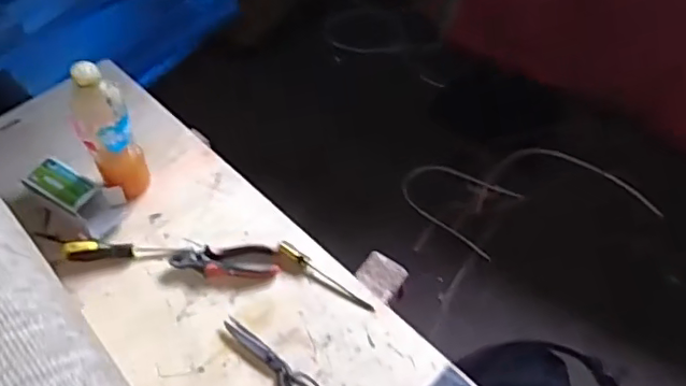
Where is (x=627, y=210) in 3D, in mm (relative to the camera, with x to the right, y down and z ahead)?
(762, 46, 1581)

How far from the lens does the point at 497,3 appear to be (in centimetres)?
169.7

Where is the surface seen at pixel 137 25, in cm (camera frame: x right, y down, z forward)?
(-41.6, -34.0, 122.9)

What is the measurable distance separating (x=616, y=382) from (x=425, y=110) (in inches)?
35.86

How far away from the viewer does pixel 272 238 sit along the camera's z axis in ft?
3.28

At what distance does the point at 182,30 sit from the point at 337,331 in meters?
0.79

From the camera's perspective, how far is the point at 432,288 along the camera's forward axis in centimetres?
149.3

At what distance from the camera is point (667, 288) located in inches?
59.58

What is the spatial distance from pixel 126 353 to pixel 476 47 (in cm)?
128.5

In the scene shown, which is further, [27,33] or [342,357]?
[27,33]

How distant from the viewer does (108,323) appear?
2.966 ft

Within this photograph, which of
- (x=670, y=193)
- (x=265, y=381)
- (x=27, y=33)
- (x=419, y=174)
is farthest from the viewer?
(x=670, y=193)

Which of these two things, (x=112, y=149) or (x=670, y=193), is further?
(x=670, y=193)

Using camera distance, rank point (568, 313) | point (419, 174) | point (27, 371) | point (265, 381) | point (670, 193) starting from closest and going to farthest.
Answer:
point (27, 371) < point (265, 381) < point (568, 313) < point (419, 174) < point (670, 193)

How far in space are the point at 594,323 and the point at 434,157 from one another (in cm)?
64.5

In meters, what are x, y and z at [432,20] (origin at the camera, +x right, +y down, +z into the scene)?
(0.264, -0.504, 1.753)

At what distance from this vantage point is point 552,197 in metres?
1.64

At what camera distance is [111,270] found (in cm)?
94.8

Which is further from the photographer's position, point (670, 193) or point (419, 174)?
point (670, 193)

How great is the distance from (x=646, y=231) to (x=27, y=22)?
1.49m

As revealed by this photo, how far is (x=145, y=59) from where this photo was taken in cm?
128.5

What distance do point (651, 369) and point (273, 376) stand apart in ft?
3.16

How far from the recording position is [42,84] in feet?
3.68
